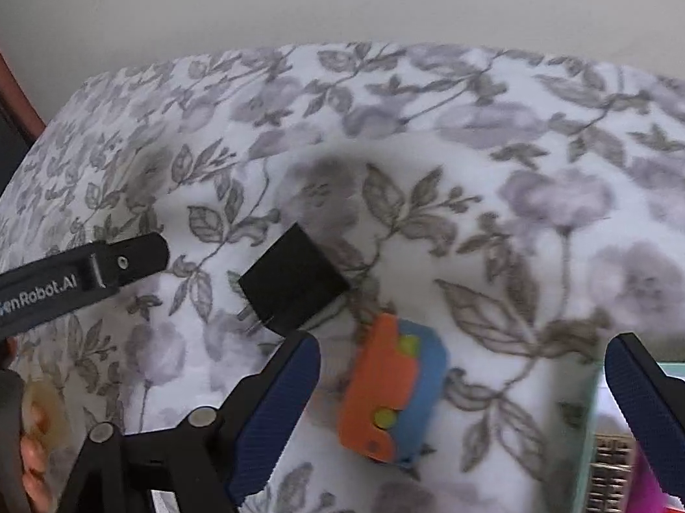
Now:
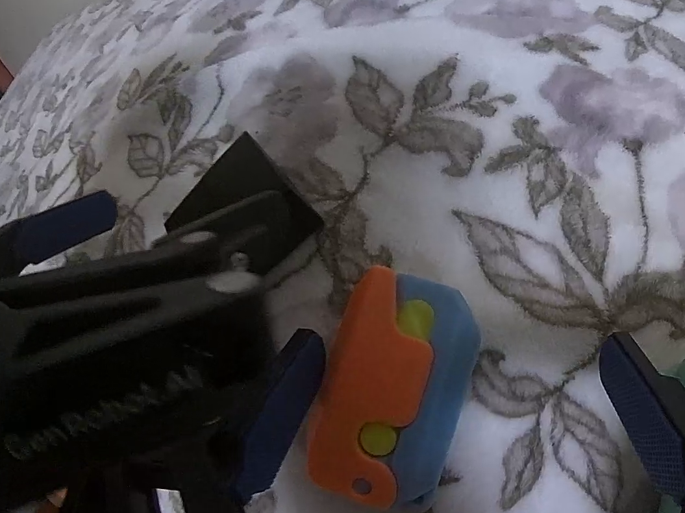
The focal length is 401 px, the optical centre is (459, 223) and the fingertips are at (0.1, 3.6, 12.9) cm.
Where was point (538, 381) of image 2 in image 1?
[487, 389]
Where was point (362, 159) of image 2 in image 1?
[375, 242]
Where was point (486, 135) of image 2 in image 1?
[459, 227]
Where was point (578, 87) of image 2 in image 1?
[525, 189]
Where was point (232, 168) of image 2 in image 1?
[287, 249]
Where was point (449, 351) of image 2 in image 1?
[430, 366]
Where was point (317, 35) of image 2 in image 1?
[339, 143]
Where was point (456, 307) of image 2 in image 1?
[435, 340]
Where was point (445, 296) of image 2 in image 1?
[428, 333]
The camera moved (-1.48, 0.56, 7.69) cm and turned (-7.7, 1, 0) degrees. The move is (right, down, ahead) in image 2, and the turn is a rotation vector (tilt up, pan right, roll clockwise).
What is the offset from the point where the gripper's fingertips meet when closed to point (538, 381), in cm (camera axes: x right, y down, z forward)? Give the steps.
In image 1: (487, 389)
Lens distortion: small
Without the rotation = (487, 389) rotated by (7.7, -1, 0) degrees = (479, 329)
Parallax in x = 479 - 538 = -59 px
Pixels from centre = 479 - 459 = 20 px
Depth = (focal length * move right - pixels from centre * move ahead) / parallax = (401 * (-1.48) - 20 * 7.69) / (-59) = (-593.48 - 153.8) / (-59) = -747.28 / (-59) = 12.7 cm
Right of the camera ~ 2.7 cm
Down from the camera ~ 5.4 cm
Offset = (right, down, depth) - fingertips = (2.7, 5.4, 12.7) - (0.1, 3.6, 12.9) = (2.6, 1.8, -0.2) cm
Between the fingers? maybe
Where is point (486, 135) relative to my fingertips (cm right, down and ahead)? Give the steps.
In image 1: (459, 227)
Lens distortion: small
Without the rotation = (459, 227) rotated by (7.7, -1, 0) degrees = (452, 173)
Parallax in y = 173 - 135 = 38 px
Pixels from centre = 173 - 223 = -50 px
Depth = (focal length * move down - pixels from centre * move ahead) / parallax = (401 * 0.56 - (-50) * 7.69) / 38 = (224.56 - (-384.5)) / 38 = 609.06 / 38 = 16.0 cm
Right of the camera = (x - centre x) * depth / focal length = (486 - 459) * 16.0 / 401 = 1.1 cm
Down from the camera = (y - centre y) * depth / focal length = (135 - 223) * 16.0 / 401 = -3.5 cm
Offset = (right, down, depth) - fingertips = (1.1, -3.5, 16.0) - (0.1, 3.6, 12.9) = (1.0, -7.1, 3.1) cm
Between the fingers? no
